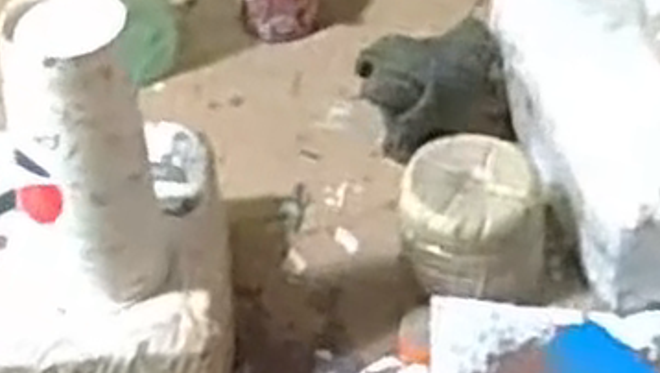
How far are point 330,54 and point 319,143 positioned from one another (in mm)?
116

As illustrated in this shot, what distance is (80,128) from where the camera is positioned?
0.678m

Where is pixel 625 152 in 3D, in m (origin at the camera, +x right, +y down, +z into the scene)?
(0.187, -0.022, 0.847)

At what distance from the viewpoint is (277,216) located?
95.1cm

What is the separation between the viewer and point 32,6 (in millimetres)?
684

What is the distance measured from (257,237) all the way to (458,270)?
0.154 metres

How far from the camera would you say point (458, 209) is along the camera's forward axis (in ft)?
2.740

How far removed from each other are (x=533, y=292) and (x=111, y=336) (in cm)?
29.7

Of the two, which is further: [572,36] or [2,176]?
[572,36]

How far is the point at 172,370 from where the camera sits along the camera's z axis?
0.742 metres

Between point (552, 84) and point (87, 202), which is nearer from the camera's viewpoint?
point (87, 202)

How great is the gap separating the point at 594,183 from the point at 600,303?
0.274 feet

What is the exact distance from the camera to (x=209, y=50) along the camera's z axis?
3.603 ft

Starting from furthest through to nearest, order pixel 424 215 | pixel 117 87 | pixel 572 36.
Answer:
pixel 572 36, pixel 424 215, pixel 117 87

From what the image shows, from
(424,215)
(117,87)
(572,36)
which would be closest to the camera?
(117,87)

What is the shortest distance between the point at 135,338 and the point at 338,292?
19.7cm

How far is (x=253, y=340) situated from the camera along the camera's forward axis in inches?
33.84

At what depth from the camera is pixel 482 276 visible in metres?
0.854

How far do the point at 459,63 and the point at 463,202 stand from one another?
157mm

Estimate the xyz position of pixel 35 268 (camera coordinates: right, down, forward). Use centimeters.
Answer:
(-16.9, 4.7, 76.7)

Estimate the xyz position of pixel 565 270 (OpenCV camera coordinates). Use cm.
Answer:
(15.9, 5.7, 91.4)

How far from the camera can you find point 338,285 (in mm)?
904
